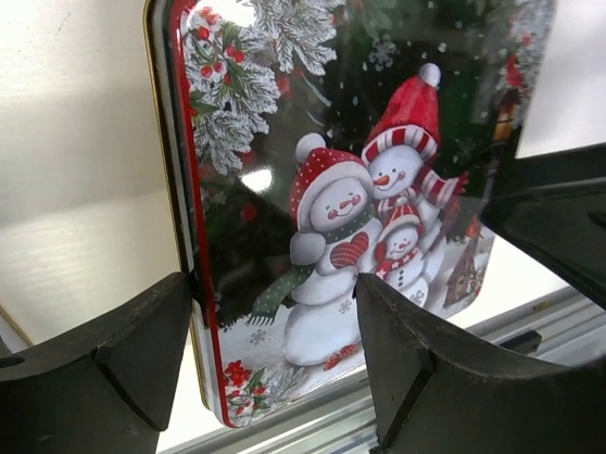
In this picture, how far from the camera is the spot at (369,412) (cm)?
37.2
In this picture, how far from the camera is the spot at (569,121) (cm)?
29.4
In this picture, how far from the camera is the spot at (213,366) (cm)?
15.3
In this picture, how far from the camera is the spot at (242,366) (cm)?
16.0
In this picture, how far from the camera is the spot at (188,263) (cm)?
13.9
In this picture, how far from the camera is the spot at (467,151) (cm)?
18.5
